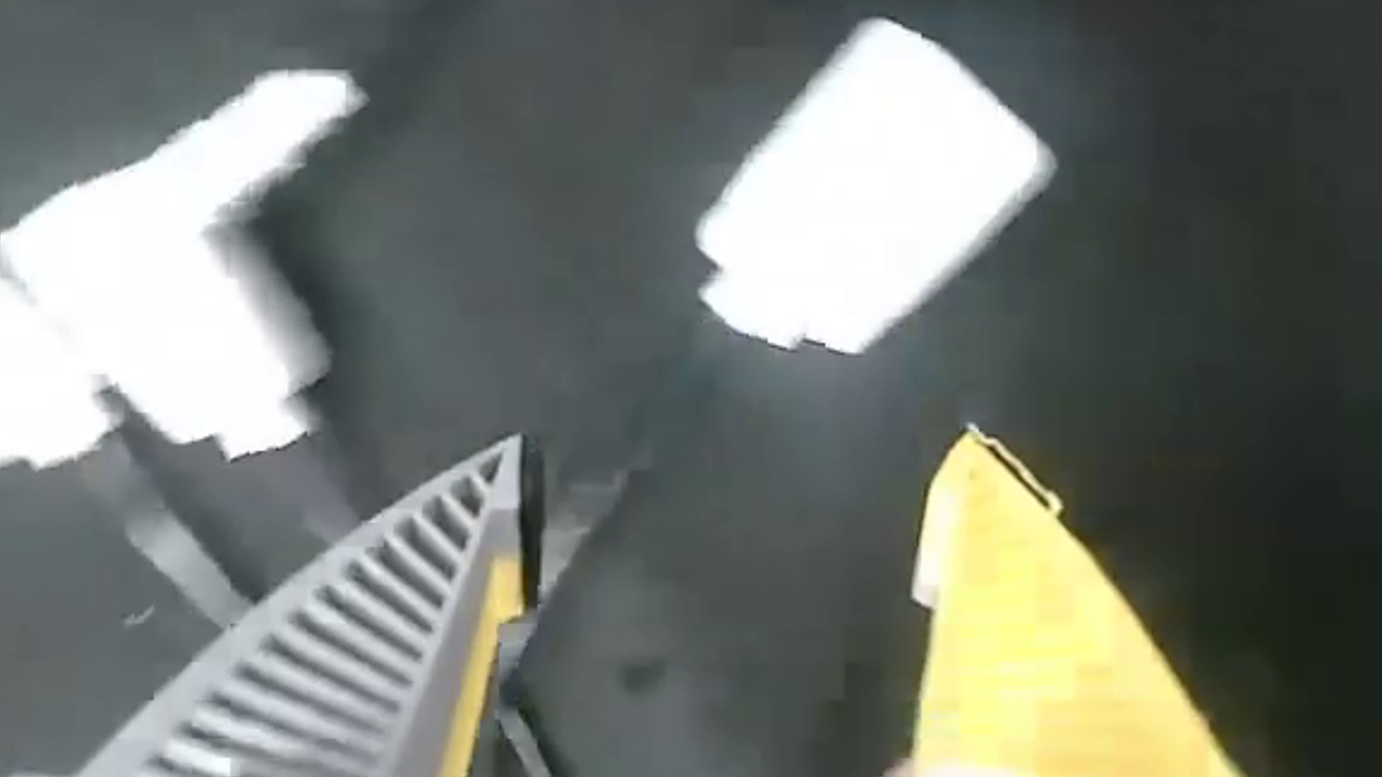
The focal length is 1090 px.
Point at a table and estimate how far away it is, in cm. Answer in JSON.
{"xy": [1191, 29], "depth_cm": 19.0}
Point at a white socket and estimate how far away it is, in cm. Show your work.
Pixel: (876, 183)
Edges: (738, 329), (978, 78)
Size in pixels = √((978 − 738)² + (329 − 78)²) = 347 px
Real size ≈ 6.2 cm
Depth = focal length × real size ÷ size in pixels = 1090 × 6.2 ÷ 347 = 19.5 cm
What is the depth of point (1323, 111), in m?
0.19
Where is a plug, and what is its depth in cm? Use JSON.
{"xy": [161, 281], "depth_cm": 19.9}
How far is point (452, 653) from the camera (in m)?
0.10
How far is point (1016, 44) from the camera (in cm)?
19.5
